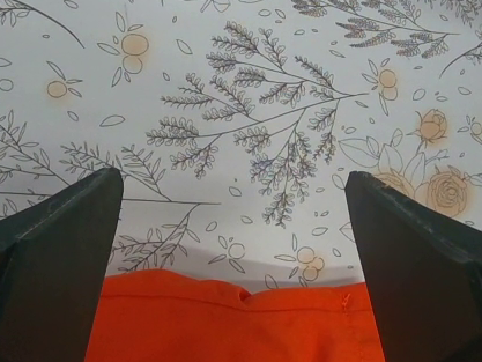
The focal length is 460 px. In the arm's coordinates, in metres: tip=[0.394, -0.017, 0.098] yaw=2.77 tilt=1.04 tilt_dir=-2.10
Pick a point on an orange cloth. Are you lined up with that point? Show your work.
Orange cloth: at (178, 337)
Where the gripper would land if lowered straight down: (193, 184)
Error right in the picture ≈ -0.010 m
Error up in the picture ≈ -0.063 m
Picture right, in the arm's axes = (cos(yaw), sin(yaw)) = (cos(2.77), sin(2.77)) = (-0.932, 0.363)
Picture up, in the arm's axes = (-sin(yaw), cos(yaw)) = (-0.363, -0.932)
Move = error right × picture right + error up × picture up = -0.010 × (-0.932, 0.363) + (-0.063) × (-0.363, -0.932) = (0.032, 0.055) m
New position = tip + move = (0.394, -0.017) + (0.032, 0.055) = (0.426, 0.038) m
Length of the move = √(0.032² + 0.055²) = 0.064 m
Lined up (within 0.02 m)? 0.064 ≥ 0.02, so no
